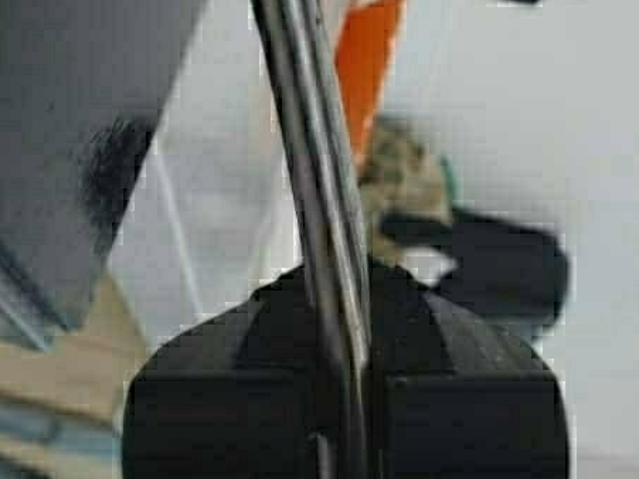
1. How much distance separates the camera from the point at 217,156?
Roughly 408 mm.
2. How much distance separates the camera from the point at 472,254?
Roughly 1801 mm.
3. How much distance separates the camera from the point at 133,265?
Roughly 436 mm.
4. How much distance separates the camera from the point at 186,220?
Roughly 379 mm.
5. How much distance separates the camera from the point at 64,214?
Roughly 198 mm.
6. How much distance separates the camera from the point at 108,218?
Roughly 231 mm.
